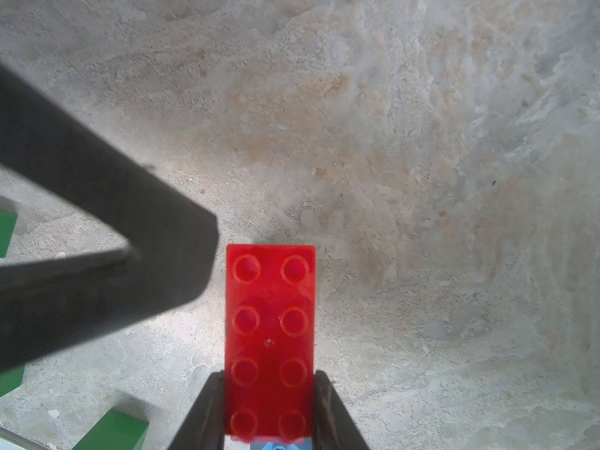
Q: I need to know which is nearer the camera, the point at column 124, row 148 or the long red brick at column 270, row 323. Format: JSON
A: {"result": "long red brick at column 270, row 323"}
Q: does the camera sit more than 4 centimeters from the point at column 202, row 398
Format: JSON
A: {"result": true}
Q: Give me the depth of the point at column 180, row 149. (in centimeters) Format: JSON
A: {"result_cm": 18.2}
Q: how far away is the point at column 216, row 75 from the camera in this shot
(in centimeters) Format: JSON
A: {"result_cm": 18.8}
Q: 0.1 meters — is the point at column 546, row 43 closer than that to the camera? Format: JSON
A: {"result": false}
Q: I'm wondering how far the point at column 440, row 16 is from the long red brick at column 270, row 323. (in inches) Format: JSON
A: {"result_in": 9.5}
